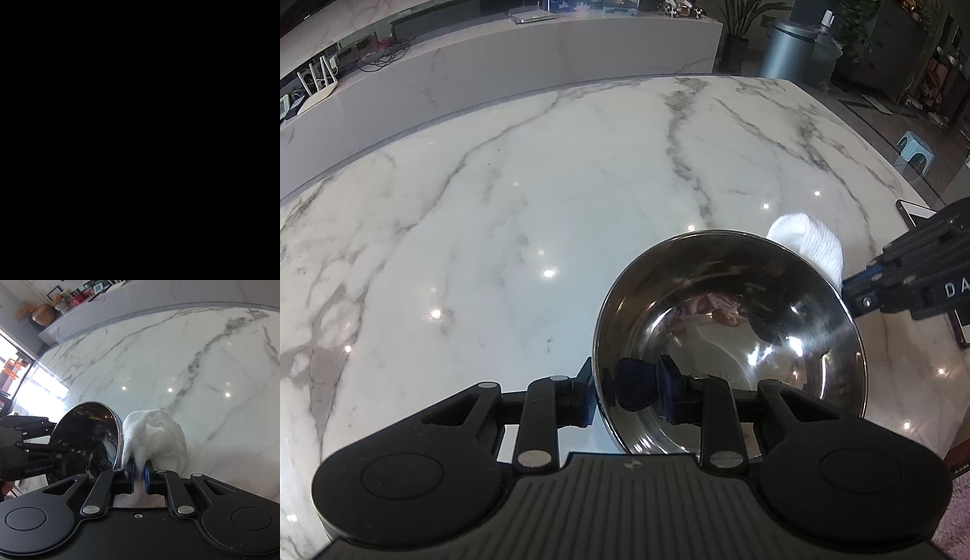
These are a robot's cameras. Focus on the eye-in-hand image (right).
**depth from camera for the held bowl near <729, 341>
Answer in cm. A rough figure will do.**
17 cm.

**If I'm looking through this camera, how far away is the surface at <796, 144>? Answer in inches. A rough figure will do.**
14 in.

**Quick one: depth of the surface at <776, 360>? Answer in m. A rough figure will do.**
0.17 m.

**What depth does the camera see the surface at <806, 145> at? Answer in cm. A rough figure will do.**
36 cm.

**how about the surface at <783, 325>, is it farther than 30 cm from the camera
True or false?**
False.

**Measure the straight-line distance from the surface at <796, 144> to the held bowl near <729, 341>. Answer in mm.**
327 mm.

